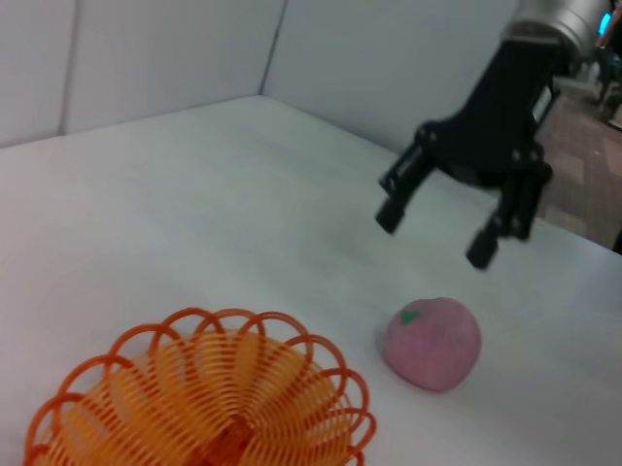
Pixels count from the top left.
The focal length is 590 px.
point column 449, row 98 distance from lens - 30.7 in
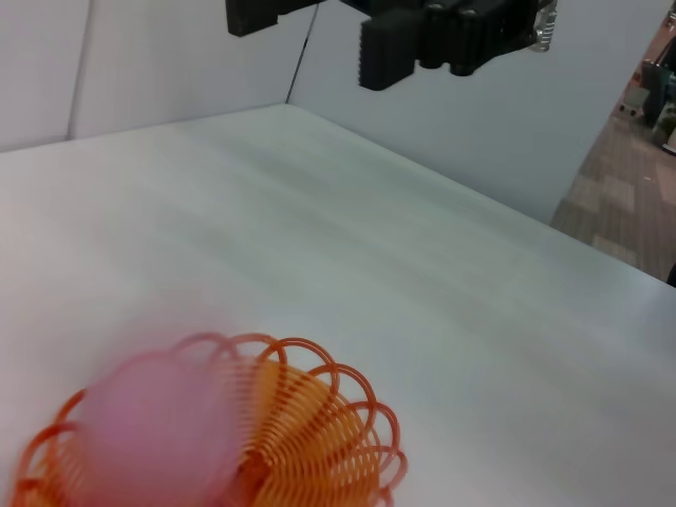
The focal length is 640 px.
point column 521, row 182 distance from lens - 31.2 in
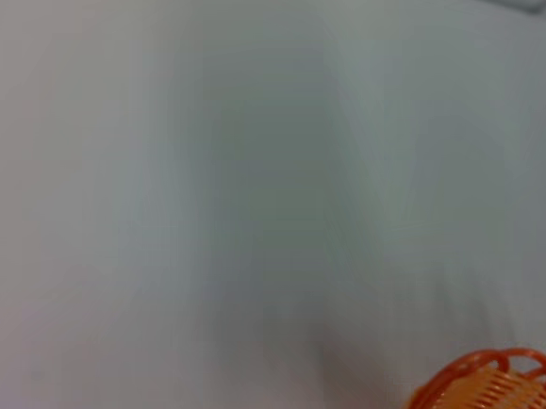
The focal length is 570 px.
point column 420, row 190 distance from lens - 13.6 in
